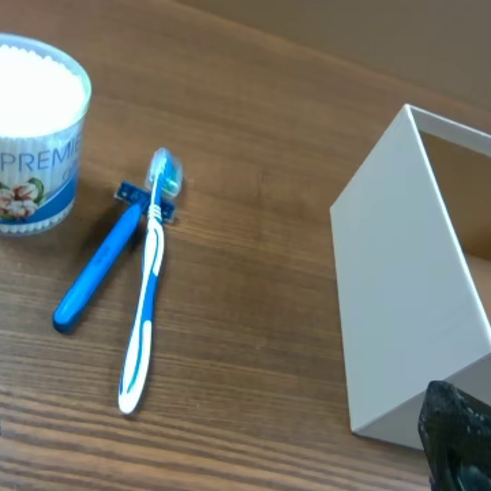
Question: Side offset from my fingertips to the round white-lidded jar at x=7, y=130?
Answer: It comes to 9.5 cm left.

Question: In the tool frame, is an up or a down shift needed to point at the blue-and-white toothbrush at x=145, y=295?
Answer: It's down in the gripper's frame.

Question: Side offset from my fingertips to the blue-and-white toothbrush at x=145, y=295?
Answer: It comes to 3.7 cm left.

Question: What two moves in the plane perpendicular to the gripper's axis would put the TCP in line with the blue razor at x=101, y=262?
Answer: Shift 6.1 cm left and 4.6 cm down.

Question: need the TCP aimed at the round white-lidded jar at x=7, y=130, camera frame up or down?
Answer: Needs to go up.

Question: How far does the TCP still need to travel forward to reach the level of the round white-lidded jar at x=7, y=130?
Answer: That'd be 13.8 cm.

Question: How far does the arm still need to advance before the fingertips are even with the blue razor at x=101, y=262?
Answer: 14.9 cm.

